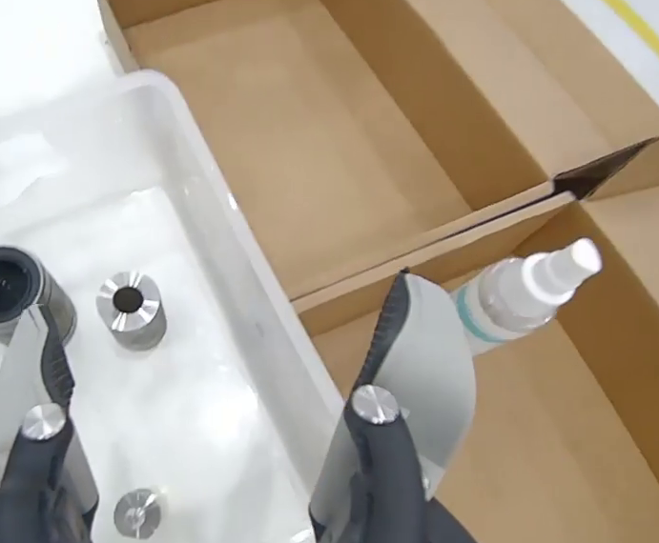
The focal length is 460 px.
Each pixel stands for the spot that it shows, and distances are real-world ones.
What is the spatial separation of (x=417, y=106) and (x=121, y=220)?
0.253 m

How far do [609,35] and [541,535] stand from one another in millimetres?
1609

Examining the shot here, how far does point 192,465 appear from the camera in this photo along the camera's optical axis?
265 mm

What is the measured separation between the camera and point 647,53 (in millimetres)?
1489

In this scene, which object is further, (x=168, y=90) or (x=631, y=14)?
(x=631, y=14)

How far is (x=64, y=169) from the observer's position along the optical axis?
0.272 m

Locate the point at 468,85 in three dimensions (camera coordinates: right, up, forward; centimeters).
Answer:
(9.5, 13.1, 34.9)

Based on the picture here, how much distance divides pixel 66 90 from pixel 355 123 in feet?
0.801

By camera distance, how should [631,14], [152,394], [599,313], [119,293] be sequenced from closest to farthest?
[119,293], [152,394], [599,313], [631,14]

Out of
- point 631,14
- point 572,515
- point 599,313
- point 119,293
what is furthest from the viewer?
point 631,14

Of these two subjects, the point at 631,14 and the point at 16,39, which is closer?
the point at 16,39

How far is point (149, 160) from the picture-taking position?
0.313 meters

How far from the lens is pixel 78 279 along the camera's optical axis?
292 millimetres

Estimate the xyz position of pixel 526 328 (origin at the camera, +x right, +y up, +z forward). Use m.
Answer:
(0.097, -0.029, 0.250)

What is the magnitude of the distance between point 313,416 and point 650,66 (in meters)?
1.677

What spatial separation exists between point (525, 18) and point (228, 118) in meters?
0.339

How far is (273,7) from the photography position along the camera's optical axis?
1.402 ft

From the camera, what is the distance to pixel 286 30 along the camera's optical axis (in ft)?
1.378

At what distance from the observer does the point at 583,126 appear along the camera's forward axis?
0.461 meters

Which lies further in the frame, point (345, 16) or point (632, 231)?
point (345, 16)

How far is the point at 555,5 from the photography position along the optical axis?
20.04 inches

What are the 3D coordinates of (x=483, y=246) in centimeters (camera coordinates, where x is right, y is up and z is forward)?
(9.4, 1.6, 31.2)

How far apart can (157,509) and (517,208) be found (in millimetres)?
280
